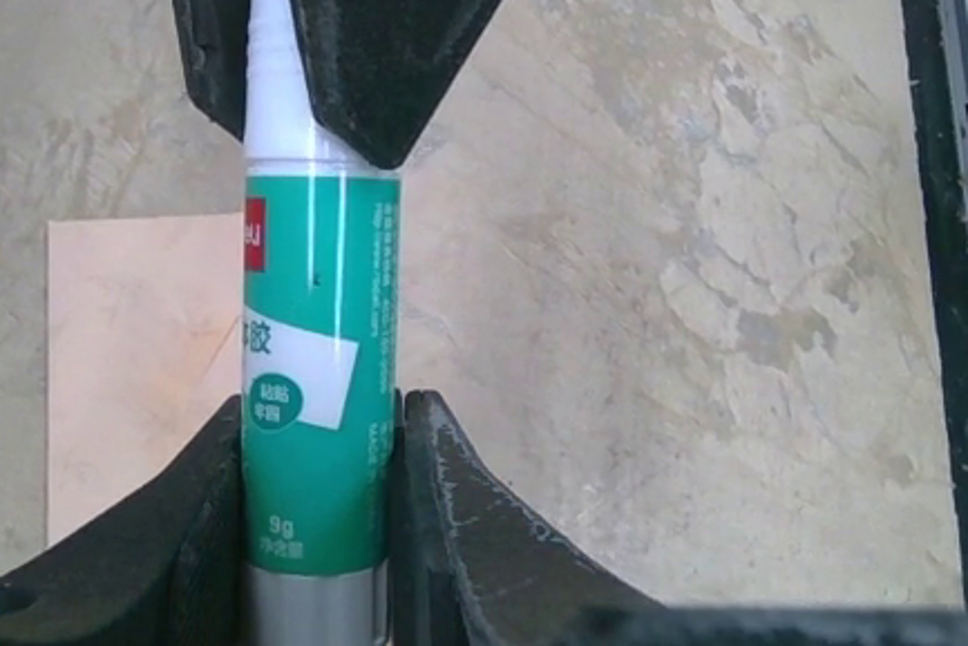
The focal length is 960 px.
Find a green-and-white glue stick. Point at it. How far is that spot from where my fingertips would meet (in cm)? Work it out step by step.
Where the fingertips would meet: pixel (340, 410), depth ~ 14.8 cm
Green-and-white glue stick: pixel (320, 200), depth ~ 11.3 cm
Ahead = object depth - fingertip depth = 11.3 - 14.8 = -3.5 cm
Right of the fingertips ~ 0.0 cm
Down from the fingertips ~ -3.0 cm
Distance = sqrt(ahead**2 + right**2 + down**2) = sqrt((-3.5)**2 + 0.0**2 + (-3.0)**2) = 4.6 cm
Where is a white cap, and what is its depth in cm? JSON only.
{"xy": [289, 137], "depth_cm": 11.4}
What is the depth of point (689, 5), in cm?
49.5
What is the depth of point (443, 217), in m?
0.402
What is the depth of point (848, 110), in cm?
48.4
